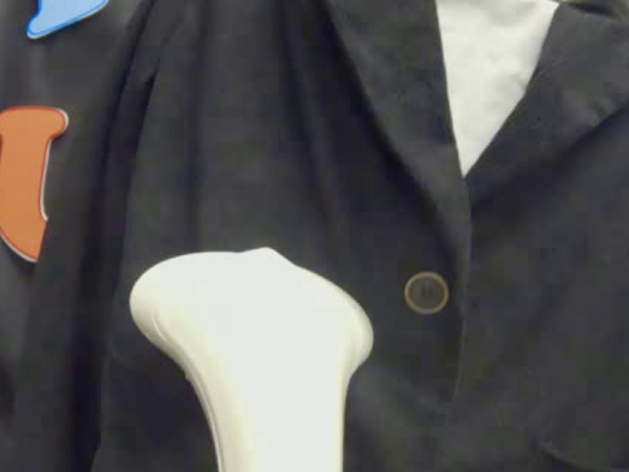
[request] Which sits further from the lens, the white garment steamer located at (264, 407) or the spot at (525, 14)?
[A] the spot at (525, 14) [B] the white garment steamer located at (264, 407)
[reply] A
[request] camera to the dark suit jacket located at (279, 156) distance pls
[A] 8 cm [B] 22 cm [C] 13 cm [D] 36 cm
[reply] B
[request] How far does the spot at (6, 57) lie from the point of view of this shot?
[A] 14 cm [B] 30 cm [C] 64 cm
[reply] C
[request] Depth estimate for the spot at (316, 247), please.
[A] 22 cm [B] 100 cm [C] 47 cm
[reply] A
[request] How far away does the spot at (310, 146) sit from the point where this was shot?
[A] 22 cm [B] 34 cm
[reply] A
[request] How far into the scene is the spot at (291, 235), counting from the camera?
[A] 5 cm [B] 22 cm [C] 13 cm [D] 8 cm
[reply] B
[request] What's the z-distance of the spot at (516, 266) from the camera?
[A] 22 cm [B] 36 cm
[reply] A
